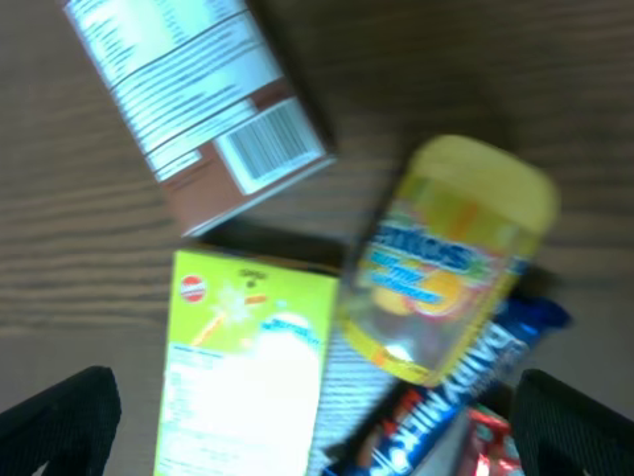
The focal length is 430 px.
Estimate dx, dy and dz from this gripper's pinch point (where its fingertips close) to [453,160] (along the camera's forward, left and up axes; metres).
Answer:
(0.063, -0.052, 0.062)

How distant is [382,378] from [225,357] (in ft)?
0.266

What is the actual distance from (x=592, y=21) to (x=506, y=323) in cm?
13.8

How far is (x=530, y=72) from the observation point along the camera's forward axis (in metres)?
0.195

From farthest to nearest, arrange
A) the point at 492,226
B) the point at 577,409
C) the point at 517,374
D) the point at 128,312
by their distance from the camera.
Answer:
the point at 128,312 → the point at 517,374 → the point at 492,226 → the point at 577,409

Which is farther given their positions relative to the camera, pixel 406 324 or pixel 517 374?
pixel 517 374

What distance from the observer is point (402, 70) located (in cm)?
20.4

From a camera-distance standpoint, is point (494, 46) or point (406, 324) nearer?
point (406, 324)

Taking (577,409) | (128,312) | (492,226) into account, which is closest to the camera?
(577,409)

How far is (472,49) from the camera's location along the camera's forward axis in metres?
0.198

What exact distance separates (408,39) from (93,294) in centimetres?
21.9

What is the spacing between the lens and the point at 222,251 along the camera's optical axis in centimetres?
21.5

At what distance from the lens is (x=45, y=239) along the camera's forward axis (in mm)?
248

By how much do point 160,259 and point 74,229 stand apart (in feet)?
0.184

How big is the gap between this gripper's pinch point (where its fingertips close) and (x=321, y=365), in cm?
11.0

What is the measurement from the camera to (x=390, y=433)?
204 mm

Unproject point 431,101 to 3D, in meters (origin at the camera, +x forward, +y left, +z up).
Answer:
(0.204, -0.054, 0.065)

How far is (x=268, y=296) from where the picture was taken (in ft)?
0.658

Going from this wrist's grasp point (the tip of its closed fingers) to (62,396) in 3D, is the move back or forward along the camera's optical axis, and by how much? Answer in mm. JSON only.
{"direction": "back", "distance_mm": 18}

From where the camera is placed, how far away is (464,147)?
0.520 ft

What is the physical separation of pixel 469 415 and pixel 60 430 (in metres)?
0.184

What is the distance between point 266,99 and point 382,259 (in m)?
0.086

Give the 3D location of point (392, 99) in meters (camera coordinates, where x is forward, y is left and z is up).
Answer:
(0.207, -0.036, 0.066)

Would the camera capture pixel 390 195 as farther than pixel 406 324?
Yes

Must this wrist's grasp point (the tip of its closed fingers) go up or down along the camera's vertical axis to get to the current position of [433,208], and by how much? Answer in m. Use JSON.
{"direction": "up", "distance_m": 0.045}

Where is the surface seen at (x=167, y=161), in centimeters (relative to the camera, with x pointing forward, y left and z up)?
(19.1, 6.7, 3.4)

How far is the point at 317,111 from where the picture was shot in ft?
0.701
